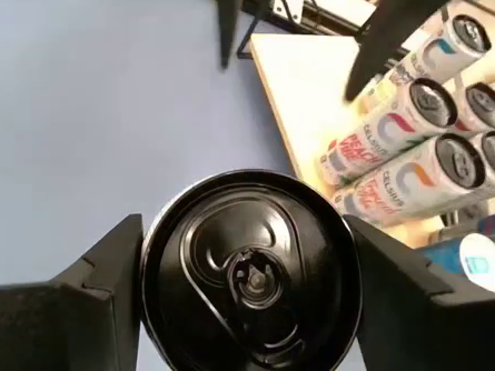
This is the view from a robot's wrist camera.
camera-to-can at (471, 258) distance (cm) = 29.7
the white canned beverage at (418, 116)_width (cm) = 4.8
distance from camera to the white canned beverage at (418, 116) (cm) = 31.9
the can at (471, 258)–the white canned beverage at (418, 116) distance (cm) = 12.8
longest side of the white canned beverage at (418, 116) (cm) = 15.4
